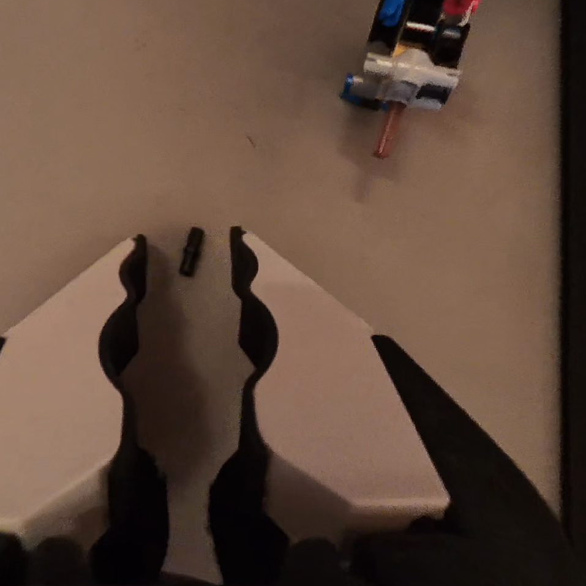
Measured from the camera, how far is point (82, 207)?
0.15m

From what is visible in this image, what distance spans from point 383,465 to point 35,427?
52mm

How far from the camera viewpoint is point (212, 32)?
18.1 cm

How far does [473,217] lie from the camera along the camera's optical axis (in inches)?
9.21

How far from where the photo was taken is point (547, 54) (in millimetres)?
282

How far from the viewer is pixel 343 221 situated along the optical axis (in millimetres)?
198

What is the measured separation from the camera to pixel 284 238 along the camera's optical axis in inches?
7.22

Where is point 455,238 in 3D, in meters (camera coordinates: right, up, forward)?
(0.065, 0.024, 0.227)

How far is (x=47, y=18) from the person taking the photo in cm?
14.9

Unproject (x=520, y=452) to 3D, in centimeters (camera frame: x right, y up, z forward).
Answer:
(8.8, -6.4, 22.4)

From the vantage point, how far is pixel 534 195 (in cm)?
25.7

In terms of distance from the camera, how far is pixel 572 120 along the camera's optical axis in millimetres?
270

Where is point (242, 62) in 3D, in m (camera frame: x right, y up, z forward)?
(-0.021, 0.088, 0.186)
